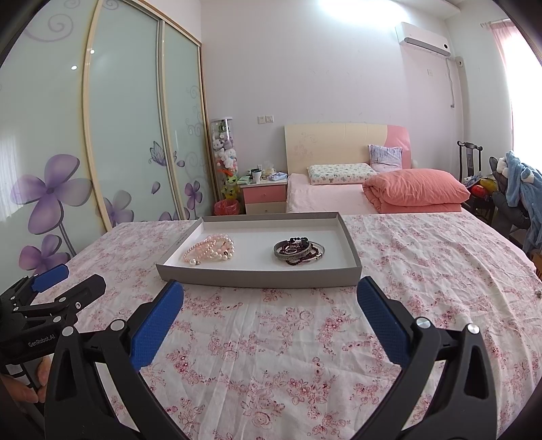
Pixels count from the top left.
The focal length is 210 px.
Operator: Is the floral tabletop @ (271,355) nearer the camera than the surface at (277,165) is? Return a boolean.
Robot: true
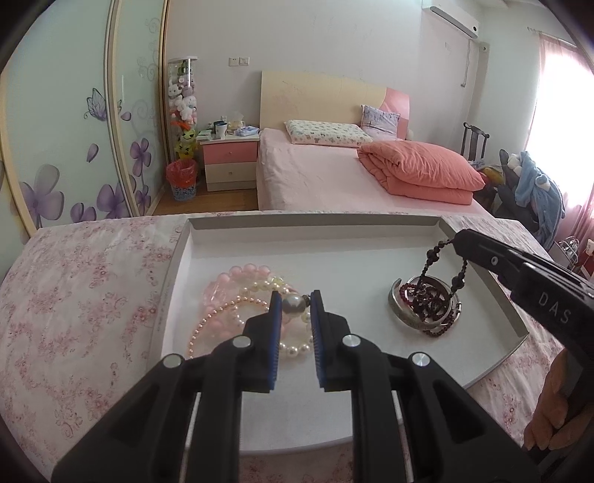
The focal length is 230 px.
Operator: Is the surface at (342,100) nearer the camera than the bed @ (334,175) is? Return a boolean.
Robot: false
